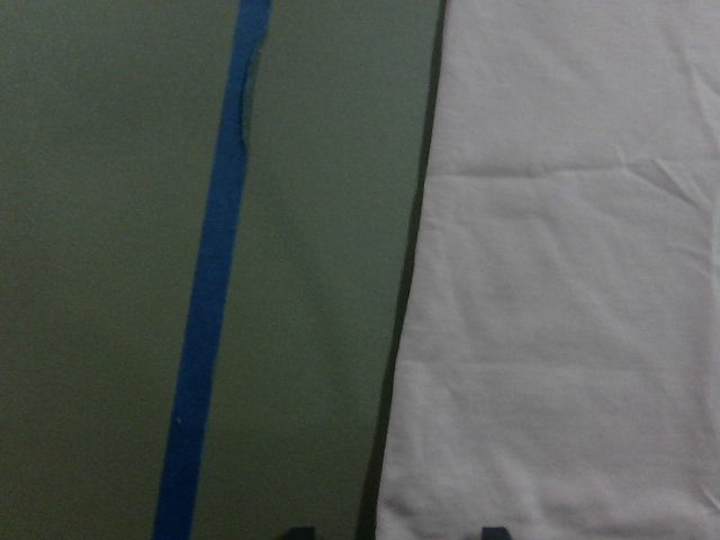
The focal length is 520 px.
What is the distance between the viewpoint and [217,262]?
160mm

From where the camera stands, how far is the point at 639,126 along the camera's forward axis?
0.606ft

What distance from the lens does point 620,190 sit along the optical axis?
0.592 ft

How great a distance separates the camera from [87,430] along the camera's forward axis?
14.9cm

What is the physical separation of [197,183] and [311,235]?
0.126ft

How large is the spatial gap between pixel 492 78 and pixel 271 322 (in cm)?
11.1

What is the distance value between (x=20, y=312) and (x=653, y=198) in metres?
0.206

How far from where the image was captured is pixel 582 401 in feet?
0.555

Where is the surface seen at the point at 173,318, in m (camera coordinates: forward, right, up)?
(0.156, -0.056, -0.014)

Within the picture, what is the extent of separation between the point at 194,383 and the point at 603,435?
0.130 m

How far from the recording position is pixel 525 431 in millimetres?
166

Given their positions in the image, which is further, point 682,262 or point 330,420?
point 682,262

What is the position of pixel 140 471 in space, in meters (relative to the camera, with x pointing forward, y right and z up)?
(0.150, -0.063, -0.057)

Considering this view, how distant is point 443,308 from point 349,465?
0.056 meters

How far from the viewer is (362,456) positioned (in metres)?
0.158

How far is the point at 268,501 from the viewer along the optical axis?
0.153m

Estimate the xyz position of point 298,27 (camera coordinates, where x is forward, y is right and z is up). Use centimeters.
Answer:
(17.2, -2.0, 8.1)

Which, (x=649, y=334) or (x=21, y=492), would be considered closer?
(x=21, y=492)

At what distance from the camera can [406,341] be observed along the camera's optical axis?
16.4cm

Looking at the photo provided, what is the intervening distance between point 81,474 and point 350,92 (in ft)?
0.462
